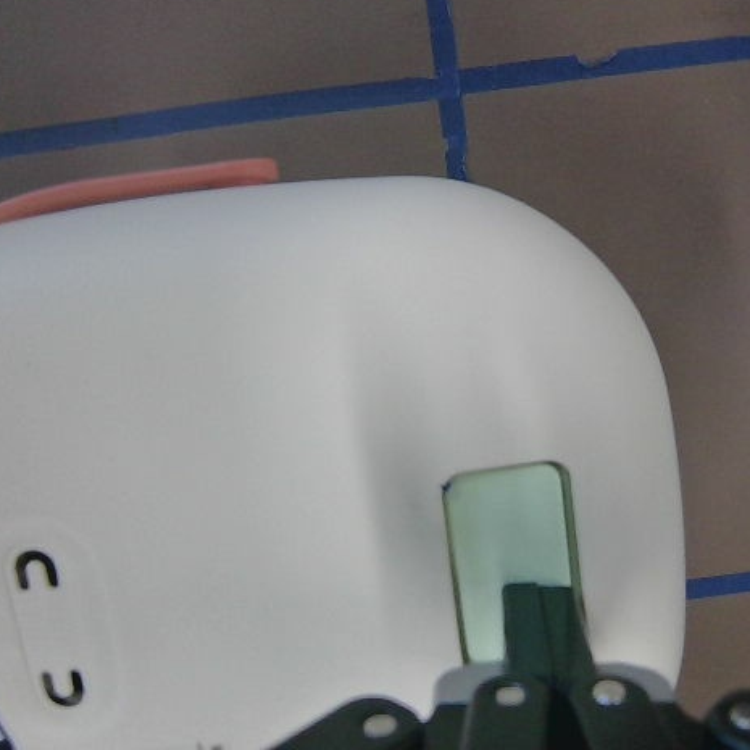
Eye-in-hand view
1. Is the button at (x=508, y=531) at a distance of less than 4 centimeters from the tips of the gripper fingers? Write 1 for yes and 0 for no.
1
